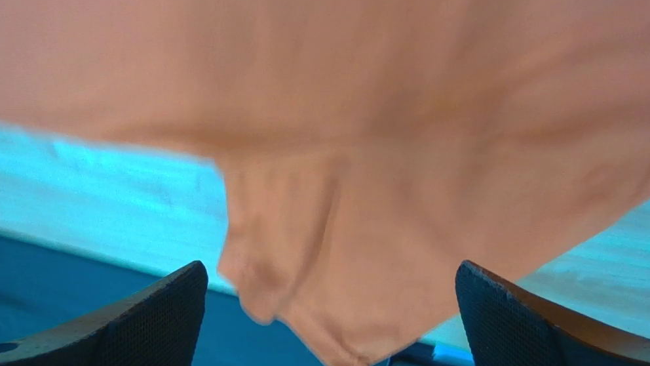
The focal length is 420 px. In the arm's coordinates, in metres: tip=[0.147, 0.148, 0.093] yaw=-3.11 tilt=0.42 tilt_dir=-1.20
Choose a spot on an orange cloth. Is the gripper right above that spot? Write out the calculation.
Orange cloth: at (438, 122)
Spot straight below the gripper: (359, 173)
Gap right in the picture ~ 0.038 m
Gap up in the picture ~ 0.029 m
Picture right, in the arm's axes = (cos(yaw), sin(yaw)) = (cos(-3.11), sin(-3.11)) = (-1.000, -0.032)
Picture up, in the arm's axes = (-sin(yaw), cos(yaw)) = (0.032, -1.000)
Move = gap right * picture right + gap up * picture up = 0.038 * (-1.000, -0.032) + 0.029 * (0.032, -1.000) = (-0.037, -0.030) m
New position = tip + move = (0.147, 0.148) + (-0.037, -0.030) = (0.110, 0.118) m
Distance to move = sqrt((-0.037)**2 + (-0.030)**2) = 0.048 m
Lined up (within 0.02 m)? 0.048 >= 0.02, so no
